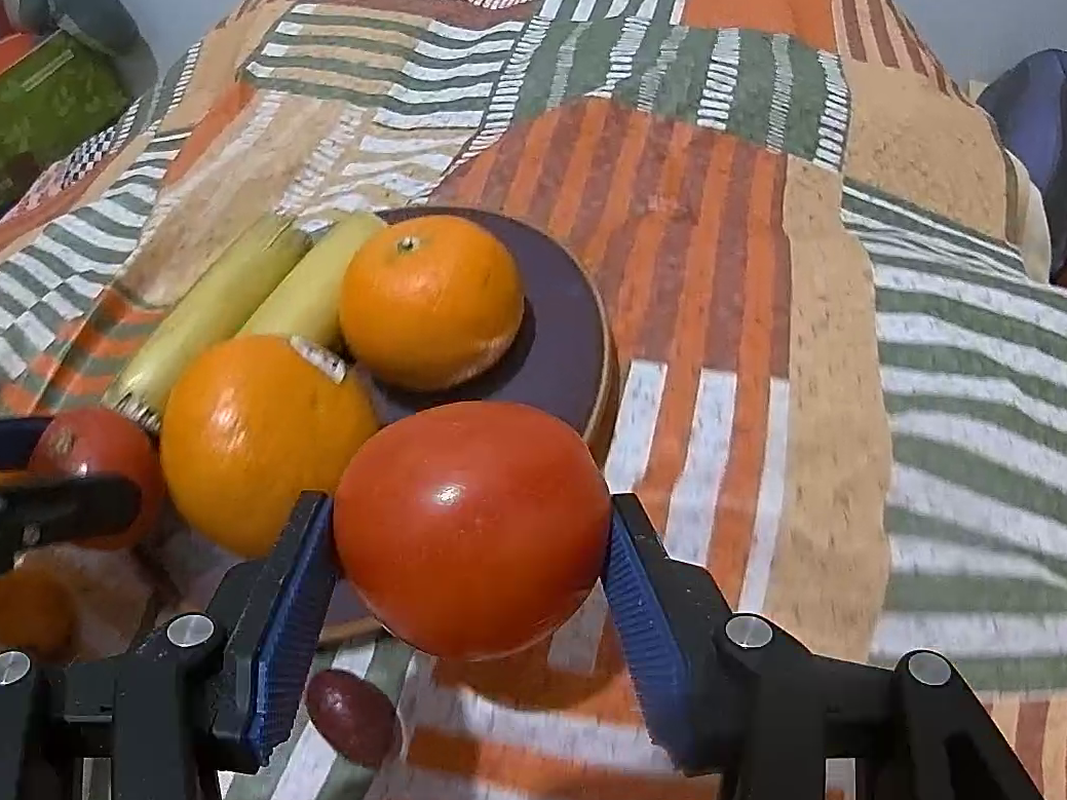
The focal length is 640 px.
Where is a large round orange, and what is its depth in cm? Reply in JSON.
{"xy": [432, 303], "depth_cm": 19.6}
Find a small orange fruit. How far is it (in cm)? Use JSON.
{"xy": [267, 419], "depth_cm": 16.1}
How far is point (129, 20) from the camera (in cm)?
124.3
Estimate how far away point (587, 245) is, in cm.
27.0
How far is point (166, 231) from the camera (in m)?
0.327
